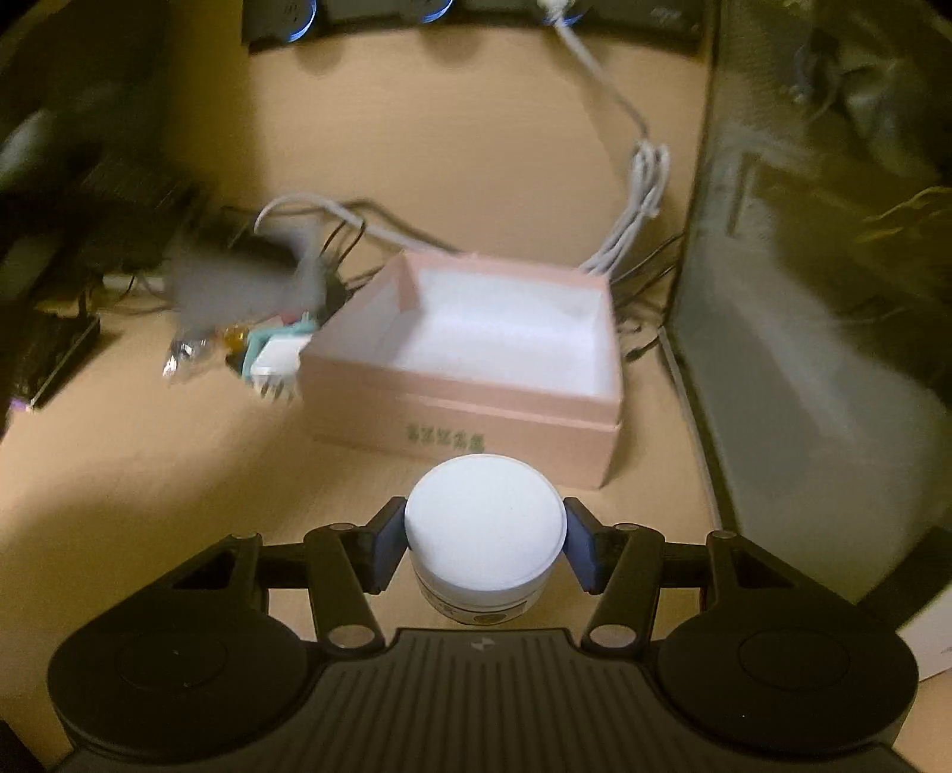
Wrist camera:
1. Ignoring horizontal offset, is the small clutter down or up from the white jar in the frame?
up
2. Considering only the vertical axis of the image, is the white jar down or up from the pink box seen at <470, 363>?
down
3. Looking at the picture, would you say the small clutter is left or right of the white jar?
left
4. Assess: is the white jar narrow enough for a finger spread of 98 mm? True or false?
True
